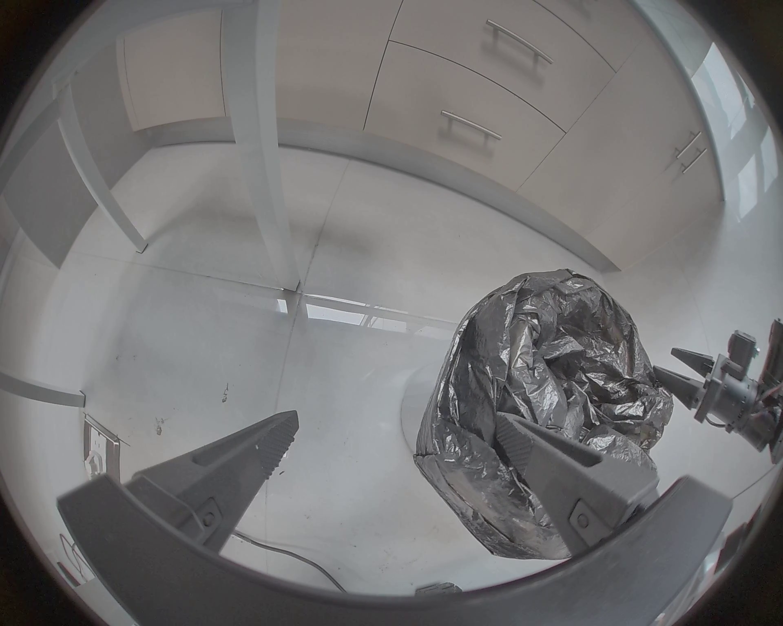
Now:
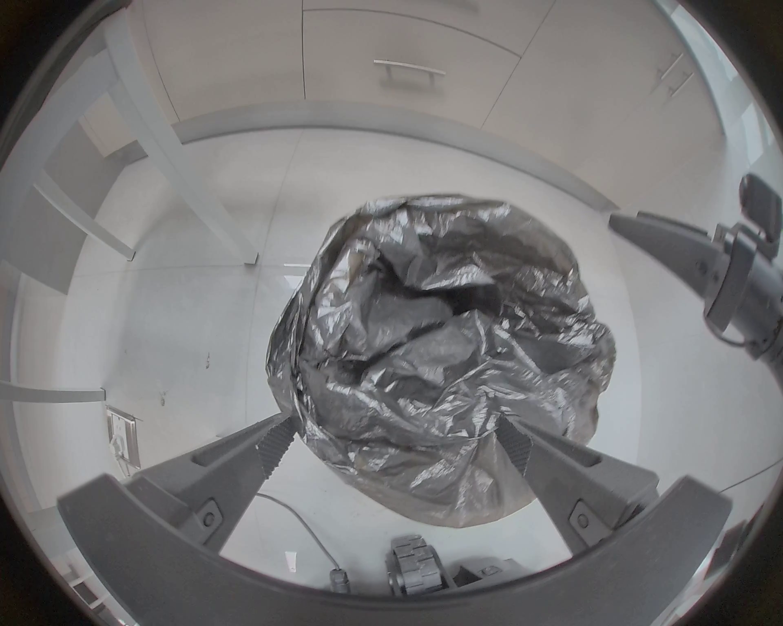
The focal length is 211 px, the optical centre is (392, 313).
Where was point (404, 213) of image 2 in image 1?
[550, 294]
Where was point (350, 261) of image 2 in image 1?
[529, 336]
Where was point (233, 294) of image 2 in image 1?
[266, 321]
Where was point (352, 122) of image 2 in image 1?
[398, 163]
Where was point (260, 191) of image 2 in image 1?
[304, 213]
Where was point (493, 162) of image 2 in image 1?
[516, 222]
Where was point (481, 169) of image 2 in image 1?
[507, 228]
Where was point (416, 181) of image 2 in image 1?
[455, 233]
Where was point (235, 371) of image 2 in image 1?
[259, 411]
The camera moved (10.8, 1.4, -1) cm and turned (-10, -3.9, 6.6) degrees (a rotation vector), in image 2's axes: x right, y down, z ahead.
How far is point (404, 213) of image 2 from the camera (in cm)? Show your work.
Same point in image 1: (550, 294)
Lens distortion: too large to triangulate
Depth by eye ≈ 12.3 cm
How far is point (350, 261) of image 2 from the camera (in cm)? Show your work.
Same point in image 1: (529, 336)
Lens distortion: too large to triangulate
Depth by eye ≈ 11.3 cm
